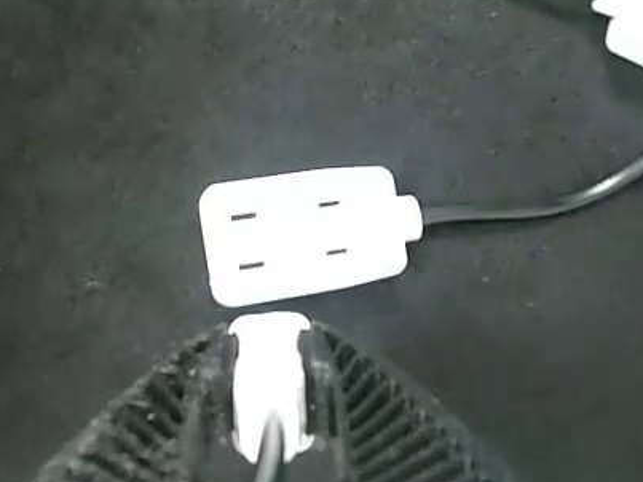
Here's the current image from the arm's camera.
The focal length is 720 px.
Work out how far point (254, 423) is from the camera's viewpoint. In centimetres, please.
about 12 cm

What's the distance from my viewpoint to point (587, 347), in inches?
about 8 in

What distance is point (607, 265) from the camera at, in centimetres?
about 21 cm

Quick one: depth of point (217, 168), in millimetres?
about 194 mm

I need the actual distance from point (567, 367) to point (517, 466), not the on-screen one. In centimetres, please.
about 3 cm

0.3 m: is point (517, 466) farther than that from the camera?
no

